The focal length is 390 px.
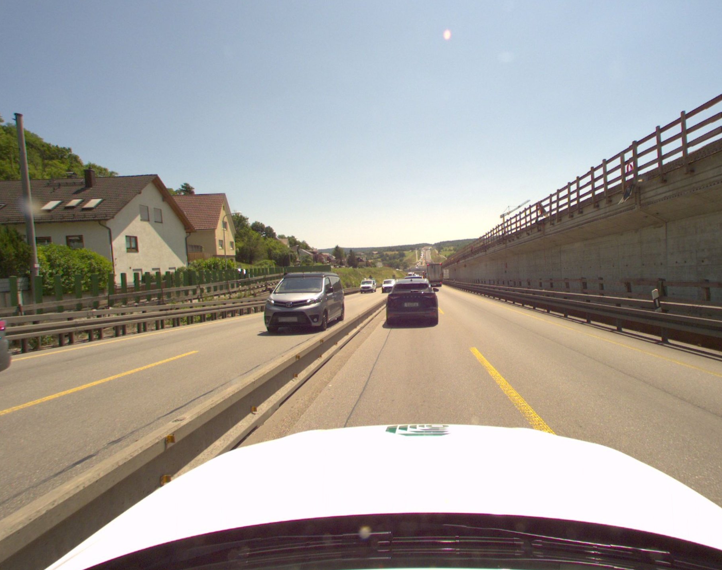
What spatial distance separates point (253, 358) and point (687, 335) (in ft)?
33.5

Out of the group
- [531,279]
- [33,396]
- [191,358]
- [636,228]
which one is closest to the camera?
[33,396]

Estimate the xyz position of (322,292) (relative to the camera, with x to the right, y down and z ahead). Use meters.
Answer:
(-1.21, 0.25, 13.70)

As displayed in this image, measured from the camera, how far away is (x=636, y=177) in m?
12.3

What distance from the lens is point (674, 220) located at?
39.9ft

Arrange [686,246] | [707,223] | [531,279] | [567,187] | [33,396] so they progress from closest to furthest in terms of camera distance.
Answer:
1. [33,396]
2. [707,223]
3. [686,246]
4. [567,187]
5. [531,279]

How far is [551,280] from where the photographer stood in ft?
67.5

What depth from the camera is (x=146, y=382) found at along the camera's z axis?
6725 mm

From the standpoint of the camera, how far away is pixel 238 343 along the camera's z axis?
10884 millimetres

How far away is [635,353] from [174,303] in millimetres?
18181

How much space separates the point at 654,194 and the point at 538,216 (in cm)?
1157

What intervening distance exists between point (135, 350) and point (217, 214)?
4802 cm

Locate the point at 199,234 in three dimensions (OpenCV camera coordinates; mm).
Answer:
(-20572, -6614, 54022)

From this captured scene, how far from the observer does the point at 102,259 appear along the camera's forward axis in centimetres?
2605

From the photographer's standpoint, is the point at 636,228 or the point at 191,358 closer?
the point at 191,358

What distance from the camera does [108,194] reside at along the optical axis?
34634mm

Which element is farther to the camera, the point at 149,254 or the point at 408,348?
the point at 149,254

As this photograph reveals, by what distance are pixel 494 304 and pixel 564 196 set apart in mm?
6891

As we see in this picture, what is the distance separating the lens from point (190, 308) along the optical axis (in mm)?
18310

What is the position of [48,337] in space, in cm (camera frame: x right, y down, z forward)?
(-530, 89, 753)

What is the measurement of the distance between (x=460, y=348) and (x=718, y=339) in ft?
18.8

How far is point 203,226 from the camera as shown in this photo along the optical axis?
177ft

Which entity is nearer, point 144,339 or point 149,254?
point 144,339
